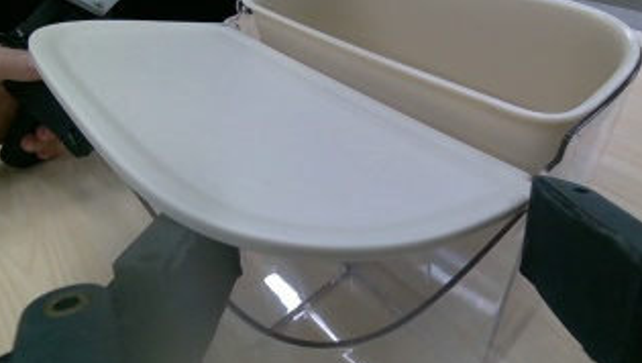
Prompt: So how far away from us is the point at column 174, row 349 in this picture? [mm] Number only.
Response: 74

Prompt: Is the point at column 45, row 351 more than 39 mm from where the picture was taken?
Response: Yep

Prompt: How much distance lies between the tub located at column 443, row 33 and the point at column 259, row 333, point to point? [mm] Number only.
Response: 174

